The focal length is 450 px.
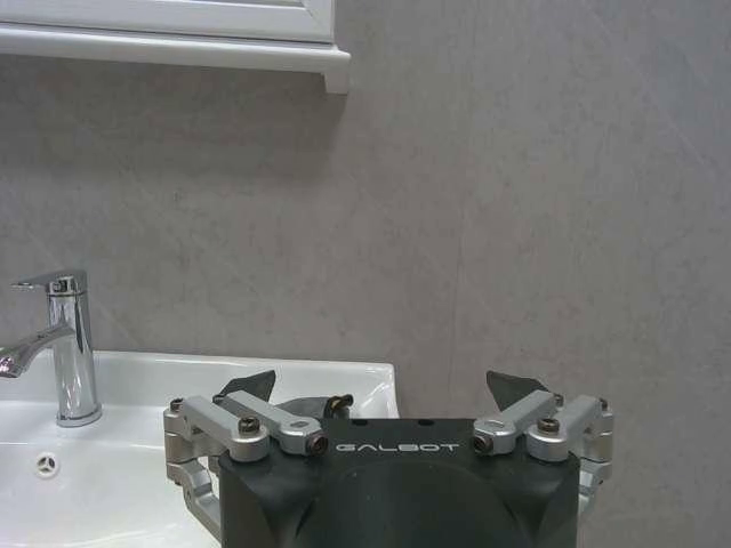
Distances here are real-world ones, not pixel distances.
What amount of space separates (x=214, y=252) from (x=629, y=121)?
593 mm

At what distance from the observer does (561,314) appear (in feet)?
2.085

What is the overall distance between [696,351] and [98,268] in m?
0.859

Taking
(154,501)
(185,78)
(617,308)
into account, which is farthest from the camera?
(617,308)

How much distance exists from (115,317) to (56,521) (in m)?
0.247

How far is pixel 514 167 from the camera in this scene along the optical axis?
604 millimetres

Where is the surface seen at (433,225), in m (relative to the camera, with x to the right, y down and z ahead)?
(0.100, -0.071, 0.612)

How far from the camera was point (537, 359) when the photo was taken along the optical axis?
644 mm

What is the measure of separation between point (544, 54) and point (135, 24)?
495mm

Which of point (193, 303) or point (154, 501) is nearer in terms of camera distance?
point (154, 501)

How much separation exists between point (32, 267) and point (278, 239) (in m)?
0.335

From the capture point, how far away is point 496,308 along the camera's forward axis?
2.071 ft

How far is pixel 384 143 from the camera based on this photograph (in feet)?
1.948

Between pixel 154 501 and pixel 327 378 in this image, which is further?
pixel 327 378

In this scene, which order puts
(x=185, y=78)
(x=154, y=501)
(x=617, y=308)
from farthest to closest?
(x=617, y=308) → (x=185, y=78) → (x=154, y=501)

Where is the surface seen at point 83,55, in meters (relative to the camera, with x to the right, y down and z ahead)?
(-0.300, -0.241, 0.479)

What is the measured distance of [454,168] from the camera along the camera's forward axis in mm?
602

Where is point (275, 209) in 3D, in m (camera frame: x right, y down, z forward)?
(-0.114, -0.091, 0.600)

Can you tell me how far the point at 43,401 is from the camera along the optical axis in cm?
58.8

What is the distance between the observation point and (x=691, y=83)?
596mm

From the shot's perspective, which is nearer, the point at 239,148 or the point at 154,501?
the point at 154,501

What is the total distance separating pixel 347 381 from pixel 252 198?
0.912 feet

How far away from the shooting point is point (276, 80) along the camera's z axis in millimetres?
576
